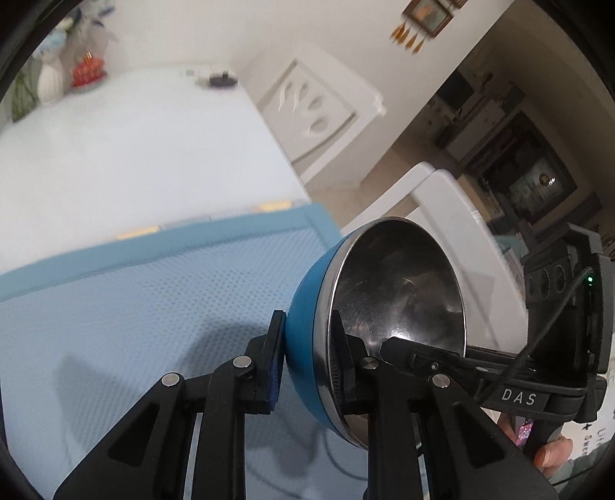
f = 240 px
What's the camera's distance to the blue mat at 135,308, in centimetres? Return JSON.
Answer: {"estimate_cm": 18.5}
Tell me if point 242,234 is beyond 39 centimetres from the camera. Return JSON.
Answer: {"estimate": false}
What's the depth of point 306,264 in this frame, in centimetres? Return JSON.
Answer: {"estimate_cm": 29.1}
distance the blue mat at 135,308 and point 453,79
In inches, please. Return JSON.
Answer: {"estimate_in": 164.9}
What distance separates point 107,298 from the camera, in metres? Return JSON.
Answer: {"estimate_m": 0.174}
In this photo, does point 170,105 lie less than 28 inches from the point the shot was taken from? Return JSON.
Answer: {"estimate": true}
